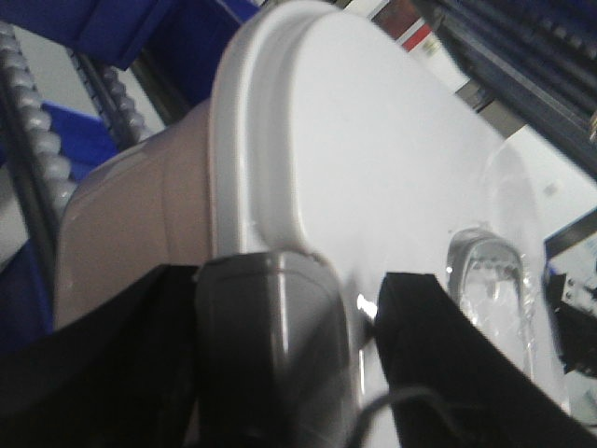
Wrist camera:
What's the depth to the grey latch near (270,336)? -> 94 millimeters
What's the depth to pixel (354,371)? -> 115 millimeters
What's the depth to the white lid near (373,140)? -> 154 millimeters
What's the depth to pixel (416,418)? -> 81 millimeters
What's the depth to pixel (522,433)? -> 61 millimeters
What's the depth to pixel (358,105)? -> 153 millimeters
